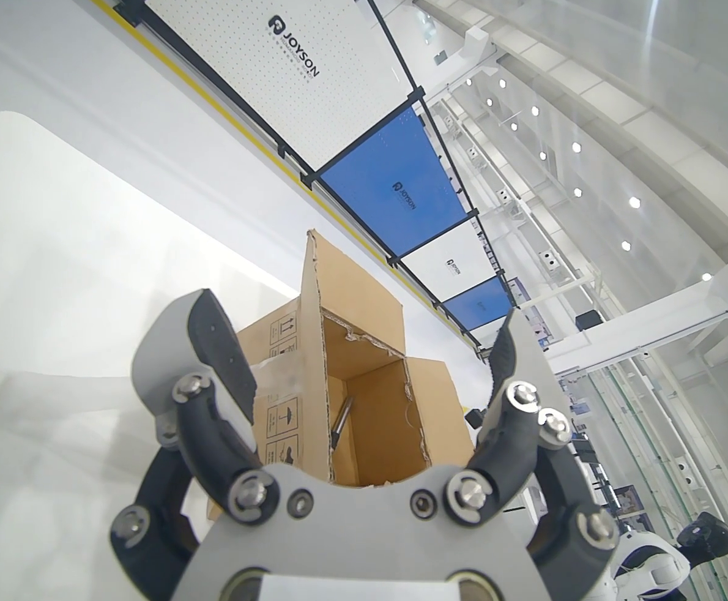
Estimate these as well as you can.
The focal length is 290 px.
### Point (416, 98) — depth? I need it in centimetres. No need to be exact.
213cm

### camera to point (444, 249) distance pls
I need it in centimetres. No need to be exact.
352cm

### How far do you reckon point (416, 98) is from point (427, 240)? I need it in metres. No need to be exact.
1.52m

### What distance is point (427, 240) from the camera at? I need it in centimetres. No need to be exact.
336cm

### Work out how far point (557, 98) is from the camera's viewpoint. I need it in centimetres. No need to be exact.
525cm

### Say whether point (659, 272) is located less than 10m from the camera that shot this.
Yes

